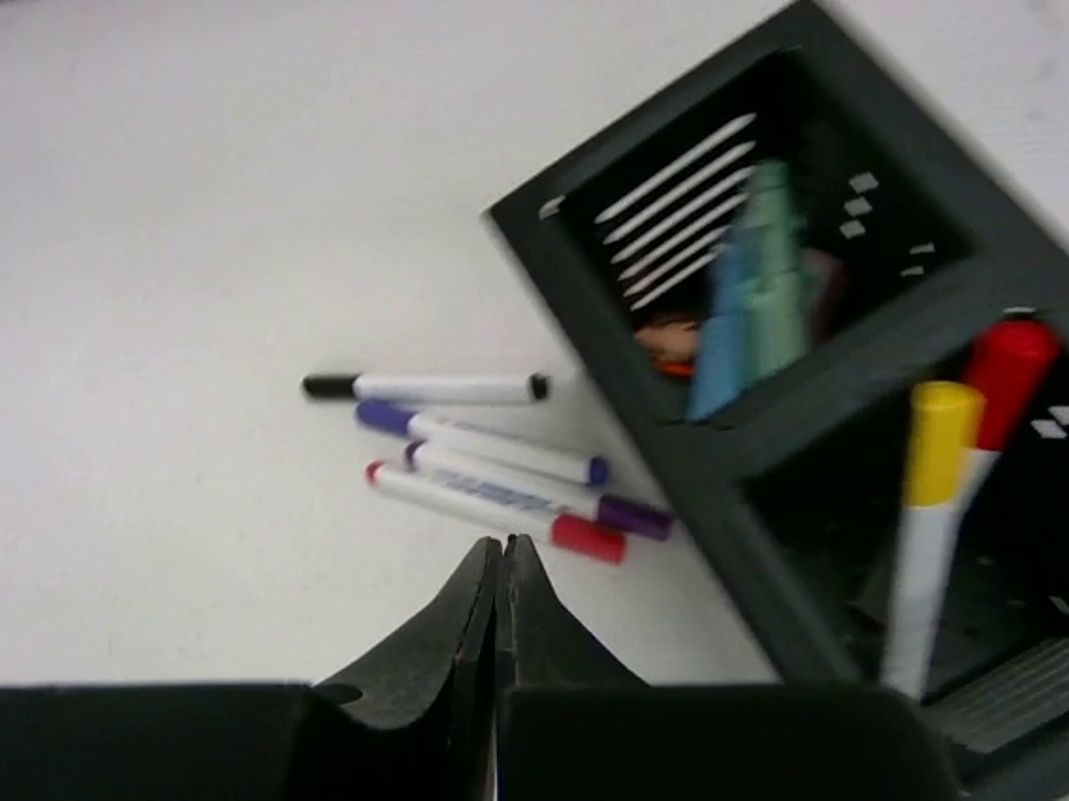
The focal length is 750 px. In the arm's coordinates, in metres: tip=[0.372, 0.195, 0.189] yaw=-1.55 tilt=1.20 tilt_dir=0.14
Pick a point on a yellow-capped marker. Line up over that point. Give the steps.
Yellow-capped marker: at (945, 405)
Where the gripper would land: (641, 619)
Gap right in the picture ≈ 0.092 m
Gap up in the picture ≈ 0.033 m
Picture right, in the arm's axes = (cos(yaw), sin(yaw)) = (cos(-1.55), sin(-1.55)) = (0.021, -1.000)
Picture up, in the arm's axes = (-sin(yaw), cos(yaw)) = (1.000, 0.021)
Move = gap right * picture right + gap up * picture up = 0.092 * (0.021, -1.000) + 0.033 * (1.000, 0.021) = (0.035, -0.091) m
Target = tip + move = (0.372, 0.195) + (0.035, -0.091) = (0.407, 0.104) m
Distance to move = sqrt(0.035^2 + (-0.091)^2) = 0.097 m
Lined up before the move (within 0.02 m)? 0.097 >= 0.02, so no
